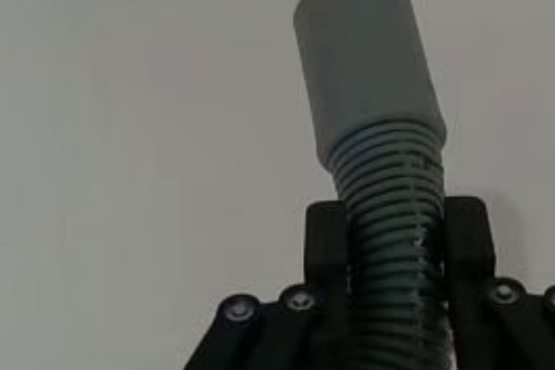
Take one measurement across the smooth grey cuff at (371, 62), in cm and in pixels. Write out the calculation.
Actual size ≈ 2.7 cm
Edges: (304, 77), (423, 52)
Size in the image = sqrt((423 - 304)^2 + (77 - 52)^2) = 122 px
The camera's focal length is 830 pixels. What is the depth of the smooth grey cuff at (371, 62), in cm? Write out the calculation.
Distance from the camera = focal length * actual size / size in the image = 830 * 2.7 / 122 = 18.4 cm
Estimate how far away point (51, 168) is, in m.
0.251
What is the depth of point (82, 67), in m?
0.274
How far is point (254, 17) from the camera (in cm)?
28.7
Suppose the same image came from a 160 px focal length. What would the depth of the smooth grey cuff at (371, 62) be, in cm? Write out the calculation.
Distance from the camera = focal length * actual size / size in the image = 160 * 2.7 / 122 = 3.5 cm
